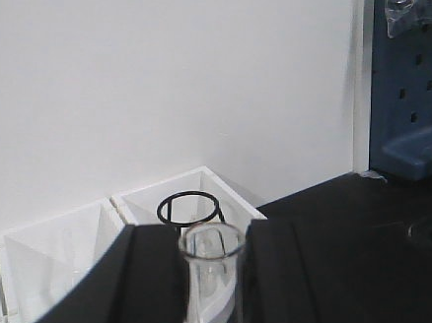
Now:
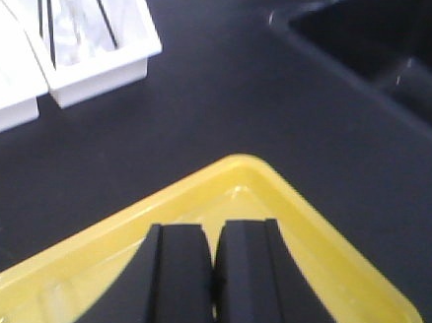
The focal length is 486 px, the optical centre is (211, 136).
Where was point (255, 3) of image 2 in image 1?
[388, 214]
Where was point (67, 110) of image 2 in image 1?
out of view
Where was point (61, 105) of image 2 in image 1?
out of view
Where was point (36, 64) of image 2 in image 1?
hidden
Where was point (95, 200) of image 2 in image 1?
out of view
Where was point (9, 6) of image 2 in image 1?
hidden
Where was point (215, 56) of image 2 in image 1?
[351, 281]
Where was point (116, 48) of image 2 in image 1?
hidden
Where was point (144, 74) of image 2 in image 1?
hidden
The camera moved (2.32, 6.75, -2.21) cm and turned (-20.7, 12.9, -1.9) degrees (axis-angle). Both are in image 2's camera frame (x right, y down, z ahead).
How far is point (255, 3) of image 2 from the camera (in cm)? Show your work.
Same point in image 1: (388, 214)
Lens distortion: small
Corrected for the turn = (388, 214) rotated by (20.7, -12.9, 1.9) degrees = (272, 40)
Disparity in y = 40 - 3 = 37 px
Pixels from centre = 40 - 136 = -96 px
Depth = (focal length × move down - pixels from centre × move ahead) / disparity = (486 × 6.75 - (-96) × (-2.21)) / 37 = (3280.5 - 212.16) / 37 = 3068.34 / 37 = 82.9 cm
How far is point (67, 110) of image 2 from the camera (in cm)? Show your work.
Same point in image 1: out of view, so can't triangulate
Depth ≈ 61.7 cm
